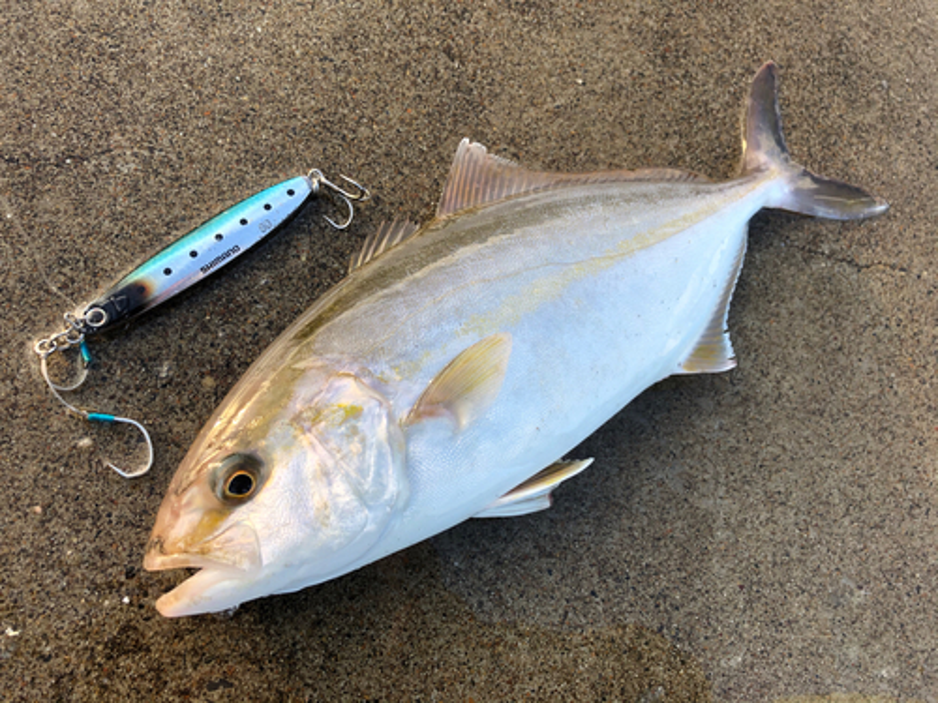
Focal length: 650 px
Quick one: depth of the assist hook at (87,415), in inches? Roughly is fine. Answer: Its depth is about 9 in.
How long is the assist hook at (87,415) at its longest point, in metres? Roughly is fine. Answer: Probably 0.06 m.
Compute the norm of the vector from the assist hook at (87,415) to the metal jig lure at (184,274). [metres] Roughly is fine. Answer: Looks like 0.06 m.
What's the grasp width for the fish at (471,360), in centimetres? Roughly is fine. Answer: I'd estimate 10 cm.
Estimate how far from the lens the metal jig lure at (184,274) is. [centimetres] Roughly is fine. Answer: It's about 23 cm away.
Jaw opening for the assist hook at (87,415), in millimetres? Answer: Around 19 mm, I'd say.
